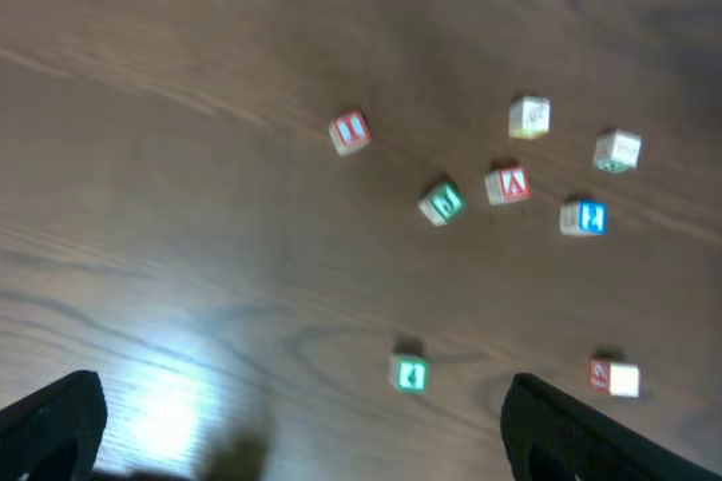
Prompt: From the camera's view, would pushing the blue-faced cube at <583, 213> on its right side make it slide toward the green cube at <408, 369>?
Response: yes

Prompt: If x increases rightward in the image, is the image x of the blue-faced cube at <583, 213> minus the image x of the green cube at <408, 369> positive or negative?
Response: positive

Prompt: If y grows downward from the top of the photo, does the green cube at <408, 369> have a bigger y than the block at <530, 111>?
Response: yes

